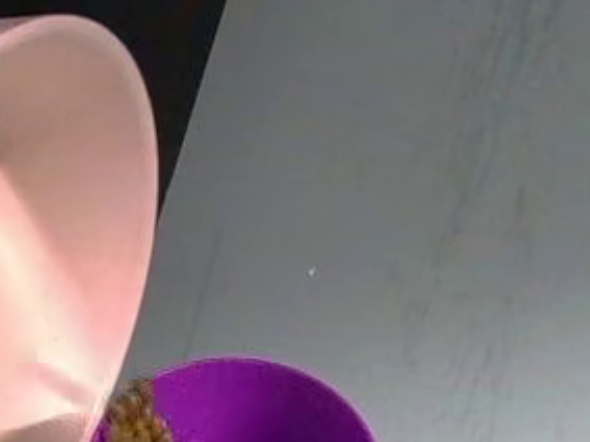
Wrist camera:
In this picture, how far from the camera is pixel <432, 76>, in centimetres?

75.6 cm

Range to pixel <378, 295>, in centimetres?

73.0 cm

Calculate the distance from pixel <161, 351> to pixel <251, 28>. Measure in centimetres.

31.9 cm

Give me the range from the camera to pixel <480, 182>. Measure in centimetres.

73.4 cm

Estimate the true distance between pixel <432, 76> and pixel <378, 295>. Measure in centimetres.

20.2 cm

So how far away from us is pixel <251, 28> in this picture, in centimetres?

78.9 cm

How far from pixel <480, 182> is pixel <205, 328>, in centimetres?

27.3 cm

